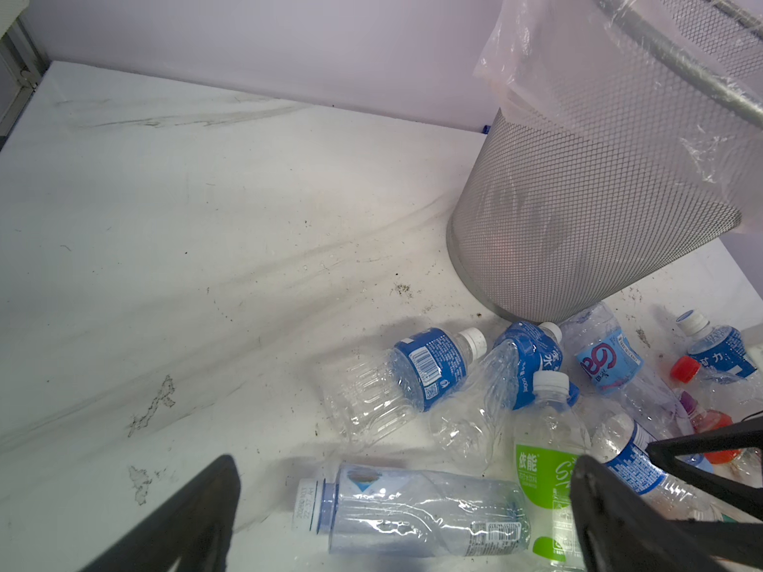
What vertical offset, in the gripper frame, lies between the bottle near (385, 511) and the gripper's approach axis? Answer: 6.4 inches down.
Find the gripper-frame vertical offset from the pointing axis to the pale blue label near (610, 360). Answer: 5.7 inches down.
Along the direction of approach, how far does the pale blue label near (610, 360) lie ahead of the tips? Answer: 9.1 inches.
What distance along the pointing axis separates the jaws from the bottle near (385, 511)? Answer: 3.5 inches.
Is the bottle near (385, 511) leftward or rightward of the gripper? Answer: Left.
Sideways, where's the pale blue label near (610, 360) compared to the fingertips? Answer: 9.1 inches right.
